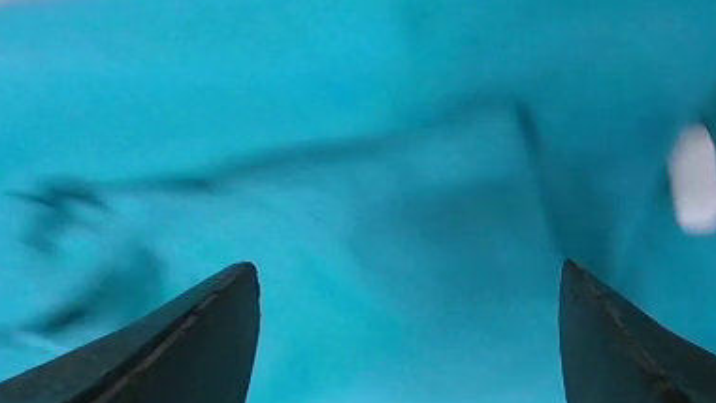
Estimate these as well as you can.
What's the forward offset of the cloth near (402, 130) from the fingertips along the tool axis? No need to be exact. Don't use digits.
sixty-eight millimetres
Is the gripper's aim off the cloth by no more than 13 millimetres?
no
